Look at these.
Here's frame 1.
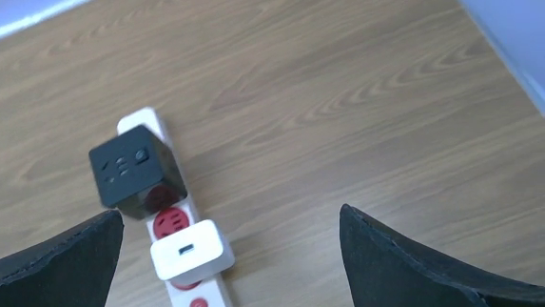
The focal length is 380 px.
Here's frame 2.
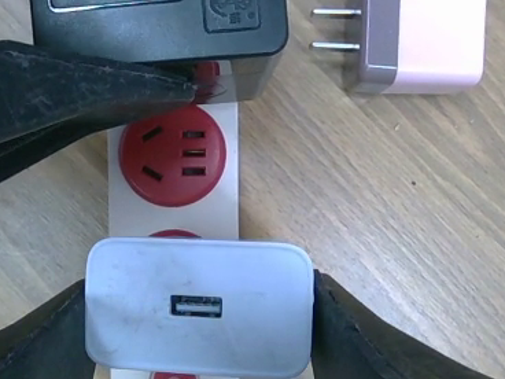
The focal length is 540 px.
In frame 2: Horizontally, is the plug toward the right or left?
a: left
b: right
b
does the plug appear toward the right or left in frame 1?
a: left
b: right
a
